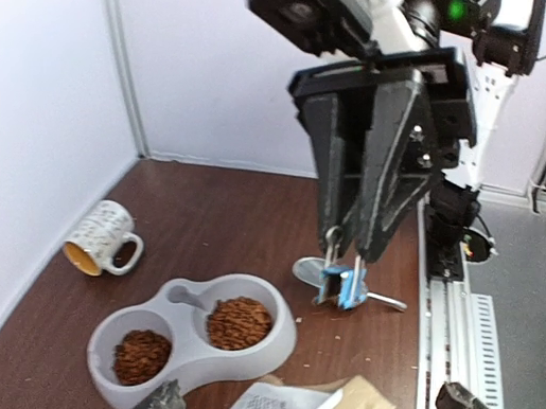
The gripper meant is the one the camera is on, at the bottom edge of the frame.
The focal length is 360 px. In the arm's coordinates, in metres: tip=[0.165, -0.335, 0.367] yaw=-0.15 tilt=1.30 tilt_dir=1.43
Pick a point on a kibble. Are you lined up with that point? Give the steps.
Kibble: at (240, 321)
Going straight down, the gripper lands: below the image
Gap right in the image ~ -0.102 m
Gap up in the image ~ 0.238 m
Image right, in the arm's axes = (cos(yaw), sin(yaw)) = (cos(-0.15), sin(-0.15)) = (0.989, -0.149)
Image up, in the arm's axes = (-sin(yaw), cos(yaw)) = (0.149, 0.989)
Move = gap right * image right + gap up * image up = -0.102 * (0.989, -0.149) + 0.238 * (0.149, 0.989) = (-0.065, 0.251) m
Target = tip + move = (0.165, -0.335) + (-0.065, 0.251) = (0.100, -0.084) m
Length of the move = sqrt((-0.065)**2 + 0.251**2) = 0.259 m
Lined up (within 0.02 m)? 0.259 >= 0.02, so no
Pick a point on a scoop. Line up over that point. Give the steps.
Scoop: at (309, 268)
Going straight down, the gripper lands: below the image
Gap right in the image ~ -0.006 m
Gap up in the image ~ 0.317 m
Image right, in the arm's axes = (cos(yaw), sin(yaw)) = (cos(-0.15), sin(-0.15)) = (0.989, -0.149)
Image up, in the arm's axes = (-sin(yaw), cos(yaw)) = (0.149, 0.989)
Move = gap right * image right + gap up * image up = -0.006 * (0.989, -0.149) + 0.317 * (0.149, 0.989) = (0.041, 0.314) m
Target = tip + move = (0.165, -0.335) + (0.041, 0.314) = (0.206, -0.021) m
Length of the move = sqrt(0.041**2 + 0.314**2) = 0.317 m
Already lined up (within 0.02 m)? 0.317 >= 0.02, so no
